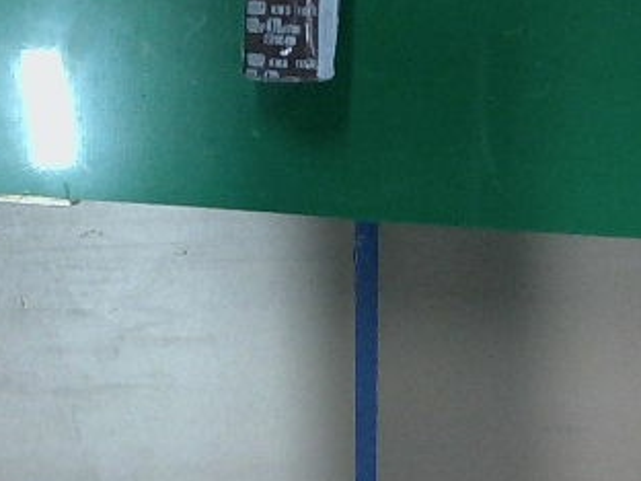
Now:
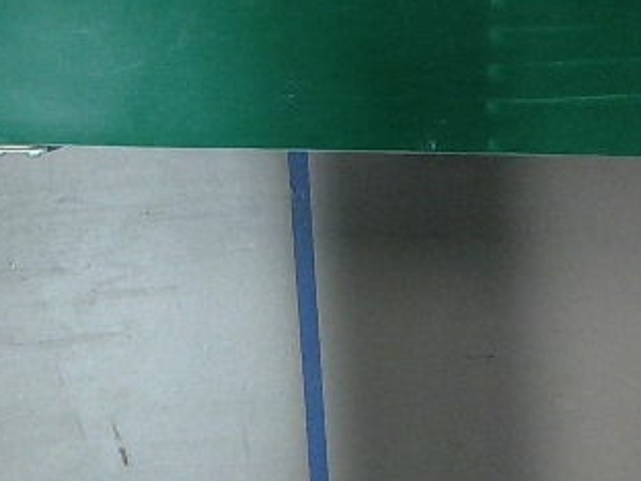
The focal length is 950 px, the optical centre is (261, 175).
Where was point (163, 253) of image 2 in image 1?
[200, 299]
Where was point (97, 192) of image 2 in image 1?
[126, 226]
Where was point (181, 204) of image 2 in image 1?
[225, 244]
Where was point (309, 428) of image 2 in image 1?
out of view
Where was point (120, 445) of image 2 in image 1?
out of view
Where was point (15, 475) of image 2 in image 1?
out of view
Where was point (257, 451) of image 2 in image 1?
out of view
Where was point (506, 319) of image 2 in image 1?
[592, 390]
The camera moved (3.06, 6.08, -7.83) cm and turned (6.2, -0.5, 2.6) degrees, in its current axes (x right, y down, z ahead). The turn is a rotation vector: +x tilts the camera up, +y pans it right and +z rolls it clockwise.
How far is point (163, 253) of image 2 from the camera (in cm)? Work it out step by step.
In image 1: (200, 299)
Lens distortion: small
Corrected for the turn = (200, 299) rotated by (-6.2, 0.5, -2.6) degrees = (215, 408)
Parallax in y = 408 - 253 = 155 px
Pixels from centre = 408 - 175 = 233 px
Depth = (focal length × move down - pixels from centre × move ahead) / parallax = (950 × 6.08 - 233 × (-7.83)) / 155 = (5776 - (-1824.39)) / 155 = 7600.39 / 155 = 49.0 cm
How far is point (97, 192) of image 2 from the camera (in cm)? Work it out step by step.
In image 1: (126, 226)
Lens distortion: small
Corrected for the turn = (126, 226) rotated by (-6.2, 0.5, -2.6) degrees = (138, 336)
Parallax in y = 336 - 192 = 144 px
Pixels from centre = 336 - 175 = 161 px
Depth = (focal length × move down - pixels from centre × move ahead) / parallax = (950 × 6.08 - 161 × (-7.83)) / 144 = (5776 - (-1260.63)) / 144 = 7036.63 / 144 = 48.9 cm
